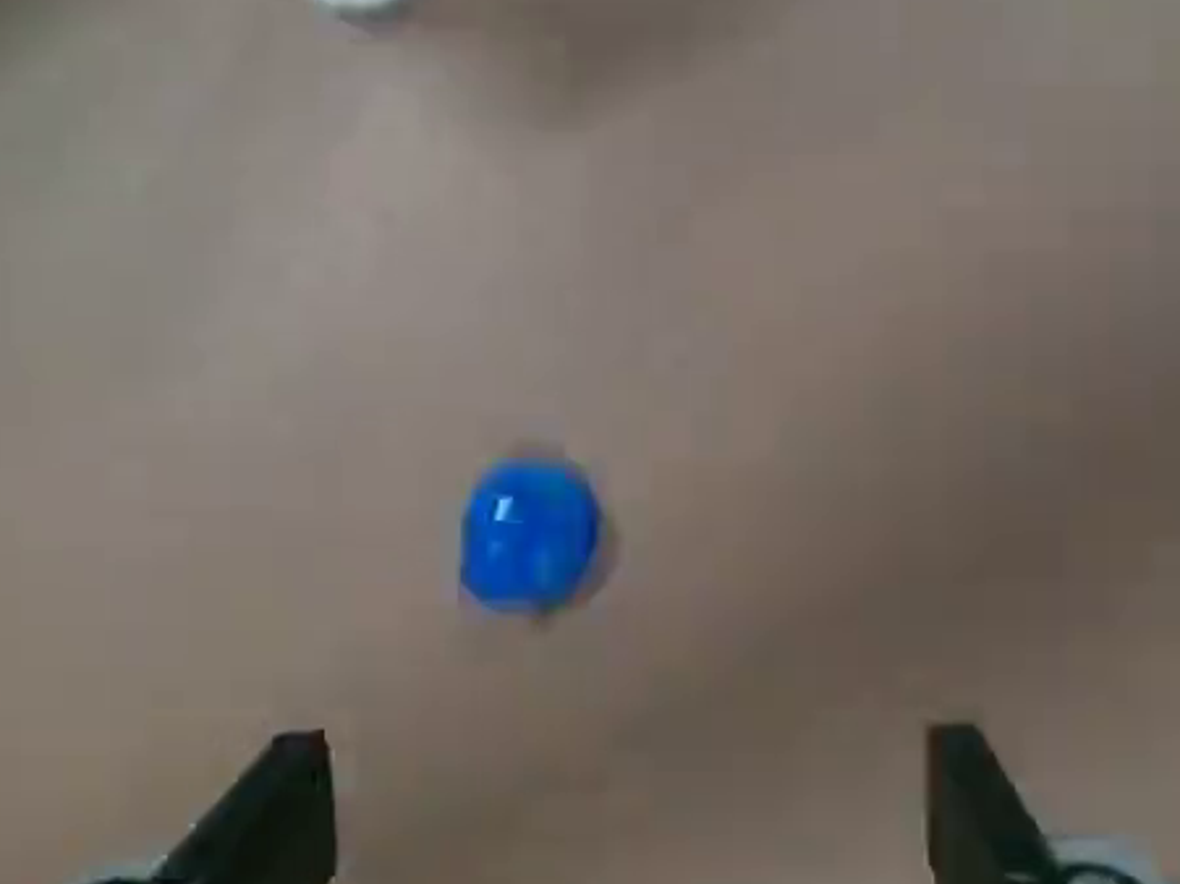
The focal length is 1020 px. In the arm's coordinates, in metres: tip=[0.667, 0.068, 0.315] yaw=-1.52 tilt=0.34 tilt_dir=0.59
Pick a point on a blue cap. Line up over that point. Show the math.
Blue cap: pixel (529, 540)
Where the gripper would land: (804, 618)
Offset right in the picture ≈ -0.114 m
Offset up in the picture ≈ 0.035 m
Picture right, in the arm's axes = (cos(yaw), sin(yaw)) = (cos(-1.52), sin(-1.52)) = (0.051, -0.999)
Picture up, in the arm's axes = (-sin(yaw), cos(yaw)) = (0.999, 0.051)
Move = offset right × picture right + offset up × picture up = -0.114 × (0.051, -0.999) + 0.035 × (0.999, 0.051) = (0.029, 0.116) m
Goal = tip + move = (0.667, 0.068) + (0.029, 0.116) = (0.696, 0.184) m
Length of the move = √(0.029² + 0.116²) = 0.120 m
Lined up already (within 0.02 m)? 0.120 ≥ 0.02, so no
